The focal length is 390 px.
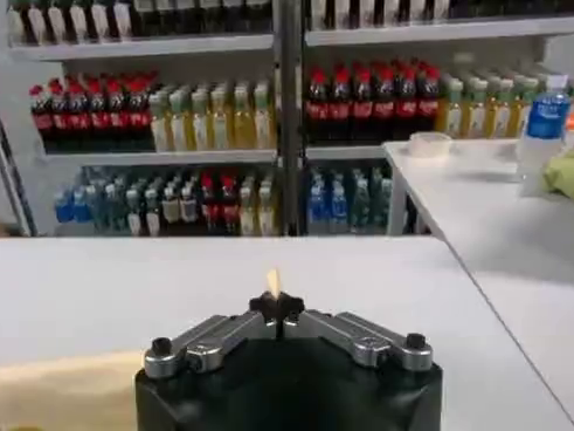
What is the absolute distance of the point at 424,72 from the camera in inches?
51.11

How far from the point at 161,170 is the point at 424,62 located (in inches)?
44.18

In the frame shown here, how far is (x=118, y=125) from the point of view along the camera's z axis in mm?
1327

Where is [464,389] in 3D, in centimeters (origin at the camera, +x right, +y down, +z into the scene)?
(16.3, 16.0, 35.9)

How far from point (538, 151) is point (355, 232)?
71.8cm

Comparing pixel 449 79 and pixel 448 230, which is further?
pixel 449 79

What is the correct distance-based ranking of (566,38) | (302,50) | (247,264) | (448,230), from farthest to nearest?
(566,38), (302,50), (448,230), (247,264)

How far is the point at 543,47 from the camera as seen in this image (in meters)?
1.500

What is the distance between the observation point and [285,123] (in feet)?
3.929

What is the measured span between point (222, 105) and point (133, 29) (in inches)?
14.81

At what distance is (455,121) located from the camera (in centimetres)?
128.8

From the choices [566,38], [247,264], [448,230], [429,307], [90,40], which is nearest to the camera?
[429,307]

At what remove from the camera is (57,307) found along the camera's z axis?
0.469 metres

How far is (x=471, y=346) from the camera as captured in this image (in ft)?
1.341

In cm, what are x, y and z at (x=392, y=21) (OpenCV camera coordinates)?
(32.3, -59.7, 121.9)

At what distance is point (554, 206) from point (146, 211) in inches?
49.61

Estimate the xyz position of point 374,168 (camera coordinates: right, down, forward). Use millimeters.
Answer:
(331, -179, 1499)

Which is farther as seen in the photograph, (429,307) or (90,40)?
(90,40)

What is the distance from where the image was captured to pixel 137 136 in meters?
1.365

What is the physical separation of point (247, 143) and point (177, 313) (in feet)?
3.142

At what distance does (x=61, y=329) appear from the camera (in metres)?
0.433

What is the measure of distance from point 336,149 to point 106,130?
0.809 m

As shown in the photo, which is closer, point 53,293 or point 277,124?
point 53,293
